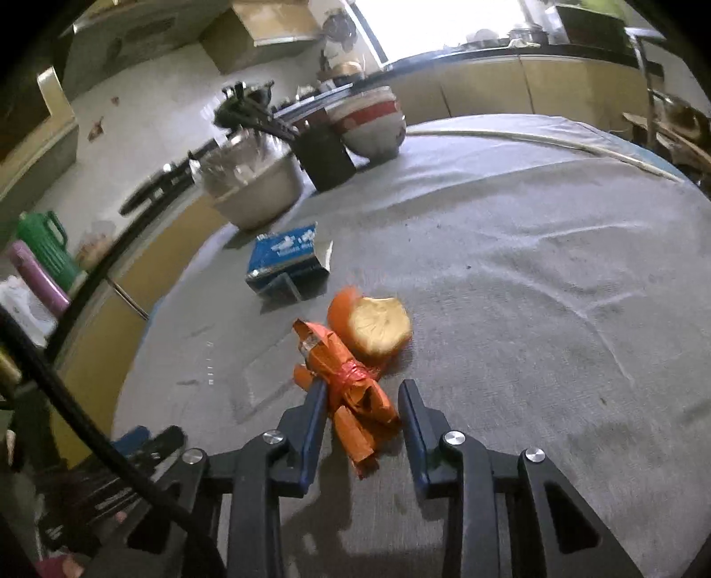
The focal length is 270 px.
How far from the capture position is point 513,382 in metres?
0.112

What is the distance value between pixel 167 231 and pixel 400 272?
0.598 metres

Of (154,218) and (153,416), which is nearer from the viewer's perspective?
(153,416)

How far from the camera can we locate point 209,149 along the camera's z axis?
761 millimetres

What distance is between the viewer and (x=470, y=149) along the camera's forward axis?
11.75 inches

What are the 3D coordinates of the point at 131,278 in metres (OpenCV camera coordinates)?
(-0.502, -0.078, 0.445)

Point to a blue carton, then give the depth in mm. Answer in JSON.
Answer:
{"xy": [286, 258], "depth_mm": 209}

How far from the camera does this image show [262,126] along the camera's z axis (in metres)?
0.332

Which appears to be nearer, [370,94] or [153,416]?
[153,416]

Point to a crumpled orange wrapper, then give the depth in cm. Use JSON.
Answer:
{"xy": [346, 383], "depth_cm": 11.3}

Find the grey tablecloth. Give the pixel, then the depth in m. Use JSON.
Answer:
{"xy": [533, 311], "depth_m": 0.129}

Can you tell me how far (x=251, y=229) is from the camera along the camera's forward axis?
0.424m

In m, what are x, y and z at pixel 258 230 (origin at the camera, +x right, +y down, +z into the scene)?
(-0.161, -0.135, 0.408)

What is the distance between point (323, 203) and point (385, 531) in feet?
1.209

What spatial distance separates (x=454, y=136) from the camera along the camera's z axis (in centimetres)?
35.7

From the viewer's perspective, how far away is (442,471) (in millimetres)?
67

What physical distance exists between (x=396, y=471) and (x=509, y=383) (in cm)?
6.7

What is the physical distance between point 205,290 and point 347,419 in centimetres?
33.2

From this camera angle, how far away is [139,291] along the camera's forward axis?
1.529 feet
